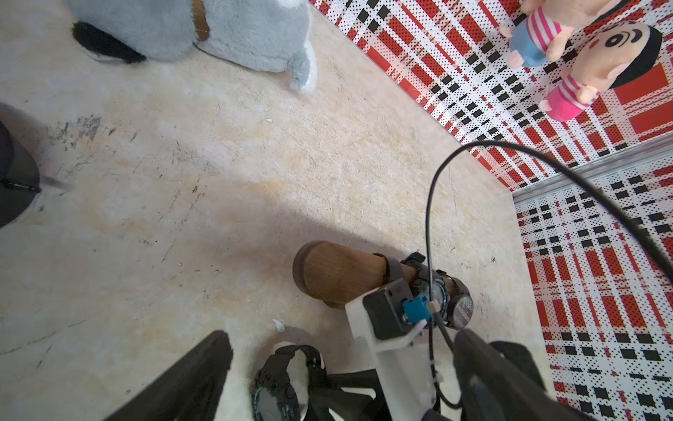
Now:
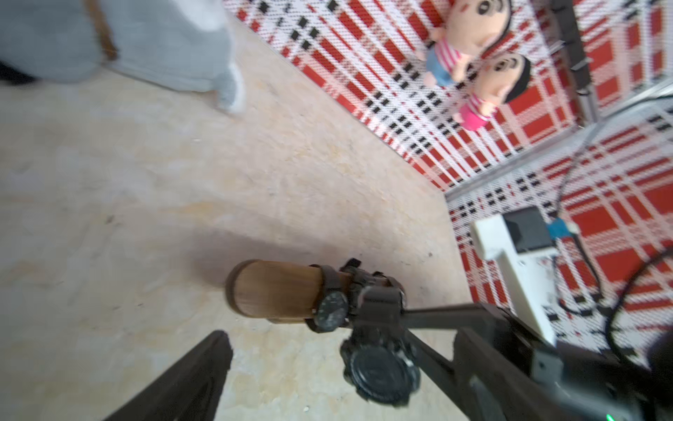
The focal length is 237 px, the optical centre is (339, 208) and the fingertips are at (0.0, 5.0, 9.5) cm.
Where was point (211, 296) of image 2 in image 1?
[276, 272]
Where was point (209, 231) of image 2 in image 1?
[276, 208]
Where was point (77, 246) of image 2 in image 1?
[169, 210]
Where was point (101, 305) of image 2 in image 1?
[185, 266]
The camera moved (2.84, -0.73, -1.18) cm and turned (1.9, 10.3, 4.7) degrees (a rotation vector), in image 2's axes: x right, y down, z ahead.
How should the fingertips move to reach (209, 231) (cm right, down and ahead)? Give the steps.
Match in image 1: (276, 208)
Lens distortion: small
Without the rotation = (276, 208) rotated by (-1.9, -10.3, -4.7) degrees = (228, 223)
Disparity in x = 228 - 209 = 19 px
Pixels from centre = 228 - 339 = -111 px
Depth = (focal length · move right - pixels from centre · move ahead) / disparity = (237 · 2.84 - (-111) · (-1.18)) / 19 = (673.08 - 130.98) / 19 = 542.1 / 19 = 28.5 cm
Right of the camera ≈ -15.8 cm
Down from the camera ≈ 2.6 cm
Offset = (right, down, depth) - fingertips = (-15.8, 2.6, 28.5) - (0.0, 5.0, 9.5) = (-15.8, -2.4, 19.0) cm
Between the fingers? no
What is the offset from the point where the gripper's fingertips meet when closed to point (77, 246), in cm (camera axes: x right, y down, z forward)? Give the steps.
Match in image 1: (169, 210)
Lens distortion: small
Without the rotation = (169, 210) rotated by (-1.9, -10.3, -4.7) degrees = (95, 237)
Disparity in x = 95 - 77 = 18 px
Pixels from centre = 95 - 339 = -244 px
Depth = (focal length · move right - pixels from centre · move ahead) / disparity = (237 · 2.84 - (-244) · (-1.18)) / 18 = (673.08 - 287.92) / 18 = 385.16 / 18 = 21.4 cm
Right of the camera ≈ -23.8 cm
Down from the camera ≈ 3.2 cm
Offset = (right, down, depth) - fingertips = (-23.8, 3.2, 21.4) - (0.0, 5.0, 9.5) = (-23.8, -1.8, 11.9) cm
Between the fingers? no
